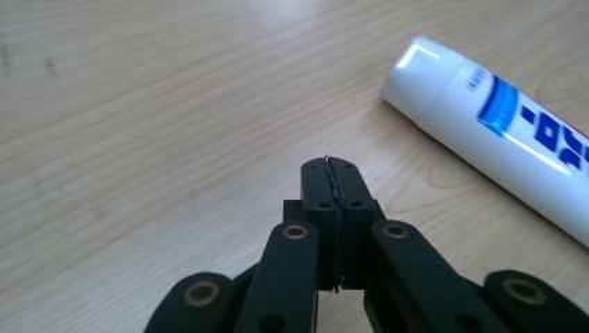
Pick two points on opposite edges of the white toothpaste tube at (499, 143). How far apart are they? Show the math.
Physical size ≈ 3.7 cm
Opposite edges: (481, 169), (530, 100)
Size in pixels = √((530 - 481)² + (169 - 100)²) = 85 px
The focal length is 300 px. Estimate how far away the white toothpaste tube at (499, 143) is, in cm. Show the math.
Depth = focal length · physical size / size in pixels = 300 · 3.7 / 85 = 13.1 cm
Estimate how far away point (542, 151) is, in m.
0.132
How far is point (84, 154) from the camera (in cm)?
15.0
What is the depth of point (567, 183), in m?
0.131
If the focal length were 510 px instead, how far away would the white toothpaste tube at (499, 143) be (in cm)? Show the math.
Depth = focal length · physical size / size in pixels = 510 · 3.7 / 85 = 22.2 cm
